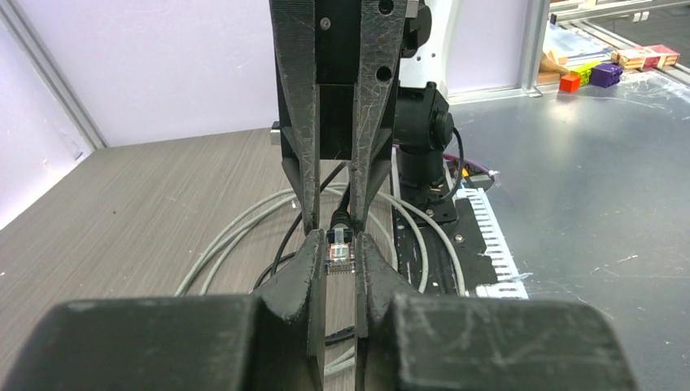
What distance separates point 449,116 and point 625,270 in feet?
0.832

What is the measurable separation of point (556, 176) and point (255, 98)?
23.84 inches

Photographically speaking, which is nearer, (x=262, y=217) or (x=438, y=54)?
(x=438, y=54)

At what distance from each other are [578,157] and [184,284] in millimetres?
586

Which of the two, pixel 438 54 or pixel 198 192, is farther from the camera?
pixel 198 192

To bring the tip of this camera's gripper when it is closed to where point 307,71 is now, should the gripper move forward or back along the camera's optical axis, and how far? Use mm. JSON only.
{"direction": "forward", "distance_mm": 25}

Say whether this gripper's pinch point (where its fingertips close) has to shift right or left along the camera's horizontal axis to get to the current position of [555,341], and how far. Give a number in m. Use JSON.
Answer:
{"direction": "right", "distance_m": 0.021}

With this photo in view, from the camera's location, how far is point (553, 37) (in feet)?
3.052

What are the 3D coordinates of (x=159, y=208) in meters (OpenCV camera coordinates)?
(-0.320, 0.019, 0.602)

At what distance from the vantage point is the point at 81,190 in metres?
0.699

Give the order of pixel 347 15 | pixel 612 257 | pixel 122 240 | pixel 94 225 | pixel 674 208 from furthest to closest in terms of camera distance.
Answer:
pixel 94 225 → pixel 122 240 → pixel 674 208 → pixel 612 257 → pixel 347 15

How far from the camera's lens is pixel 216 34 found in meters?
0.704

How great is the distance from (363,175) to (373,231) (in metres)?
0.313

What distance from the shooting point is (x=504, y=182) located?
0.509 meters

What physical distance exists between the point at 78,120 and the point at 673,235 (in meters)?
1.107

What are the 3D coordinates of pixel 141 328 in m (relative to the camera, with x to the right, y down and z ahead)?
(-0.019, 0.012, 0.032)

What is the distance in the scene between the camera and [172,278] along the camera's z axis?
46.4cm

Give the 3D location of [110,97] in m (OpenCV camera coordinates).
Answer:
(-0.539, -0.231, 0.801)

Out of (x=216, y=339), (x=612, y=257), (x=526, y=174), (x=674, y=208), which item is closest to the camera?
(x=216, y=339)

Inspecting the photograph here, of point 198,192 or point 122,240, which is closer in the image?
point 122,240

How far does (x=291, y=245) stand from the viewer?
47.9 cm

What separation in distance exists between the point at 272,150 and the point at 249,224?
23.0 centimetres

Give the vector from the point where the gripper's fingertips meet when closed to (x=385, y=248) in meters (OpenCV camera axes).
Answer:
(0.054, 0.047, 0.297)

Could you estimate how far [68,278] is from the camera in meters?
0.497

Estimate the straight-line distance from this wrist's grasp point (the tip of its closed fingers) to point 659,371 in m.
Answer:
0.322

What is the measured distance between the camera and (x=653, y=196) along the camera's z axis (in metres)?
0.441

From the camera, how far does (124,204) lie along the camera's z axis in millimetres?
632
